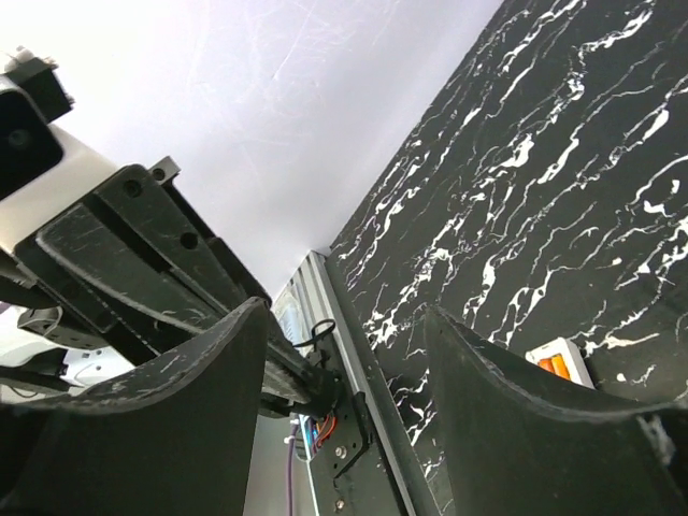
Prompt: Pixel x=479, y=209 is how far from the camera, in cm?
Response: It's 47.5 cm away.

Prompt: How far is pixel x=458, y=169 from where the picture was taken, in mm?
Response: Around 533 mm.

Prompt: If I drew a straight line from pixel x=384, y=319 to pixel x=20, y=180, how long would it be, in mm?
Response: About 426 mm.

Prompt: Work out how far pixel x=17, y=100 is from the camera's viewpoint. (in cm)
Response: I'd say 15.6 cm.

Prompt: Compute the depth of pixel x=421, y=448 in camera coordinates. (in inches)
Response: The depth is 16.4 in.

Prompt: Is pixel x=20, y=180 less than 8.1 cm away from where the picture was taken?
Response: No.

